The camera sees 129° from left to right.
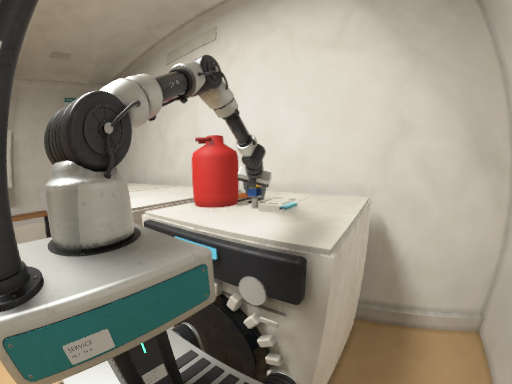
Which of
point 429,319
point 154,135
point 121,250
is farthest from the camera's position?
point 154,135

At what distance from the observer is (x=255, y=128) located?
1.86 metres

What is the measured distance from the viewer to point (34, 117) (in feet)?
8.55

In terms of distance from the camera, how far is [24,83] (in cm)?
226.0

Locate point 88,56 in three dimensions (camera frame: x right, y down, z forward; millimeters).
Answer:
(-2664, -2155, 2451)

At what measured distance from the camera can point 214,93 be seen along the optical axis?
56.1 cm

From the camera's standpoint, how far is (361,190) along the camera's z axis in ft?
4.71

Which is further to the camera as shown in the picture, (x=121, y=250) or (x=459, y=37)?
(x=459, y=37)

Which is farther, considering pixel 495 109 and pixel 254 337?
pixel 495 109

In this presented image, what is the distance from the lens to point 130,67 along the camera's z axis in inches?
122.24

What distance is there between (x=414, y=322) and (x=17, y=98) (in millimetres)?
6219

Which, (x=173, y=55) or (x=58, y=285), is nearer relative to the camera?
(x=58, y=285)

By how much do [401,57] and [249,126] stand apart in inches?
52.76

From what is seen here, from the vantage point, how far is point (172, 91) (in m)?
0.41

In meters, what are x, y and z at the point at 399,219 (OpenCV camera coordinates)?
(0.960, 0.184, 1.302)

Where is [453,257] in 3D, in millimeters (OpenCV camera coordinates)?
(1340, 444, 1080)

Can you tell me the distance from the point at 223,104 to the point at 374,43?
1382 mm

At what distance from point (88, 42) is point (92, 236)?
3.59m

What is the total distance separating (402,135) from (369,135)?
0.23m

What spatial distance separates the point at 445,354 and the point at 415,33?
2.17 meters

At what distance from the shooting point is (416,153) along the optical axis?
119.4cm

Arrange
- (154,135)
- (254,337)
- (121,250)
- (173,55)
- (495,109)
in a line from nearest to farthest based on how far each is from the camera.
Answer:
1. (121,250)
2. (254,337)
3. (495,109)
4. (173,55)
5. (154,135)

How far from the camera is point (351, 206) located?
1000 mm
